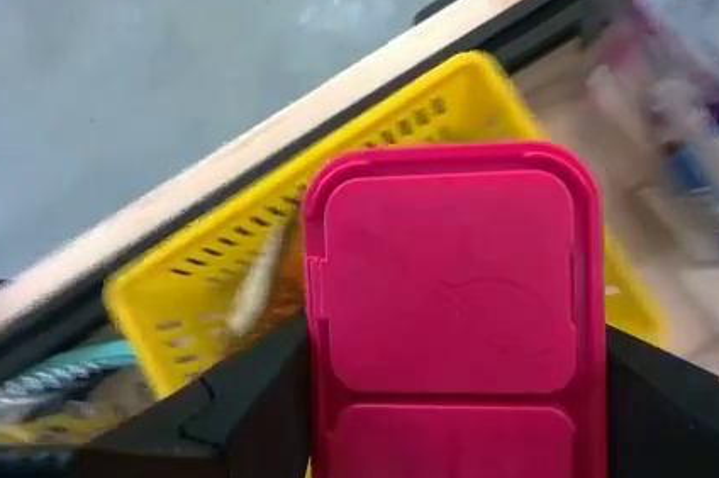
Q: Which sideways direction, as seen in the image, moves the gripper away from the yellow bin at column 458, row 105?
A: Left
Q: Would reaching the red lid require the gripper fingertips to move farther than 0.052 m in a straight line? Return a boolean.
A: False
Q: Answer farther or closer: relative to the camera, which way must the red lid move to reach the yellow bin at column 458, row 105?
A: Farther
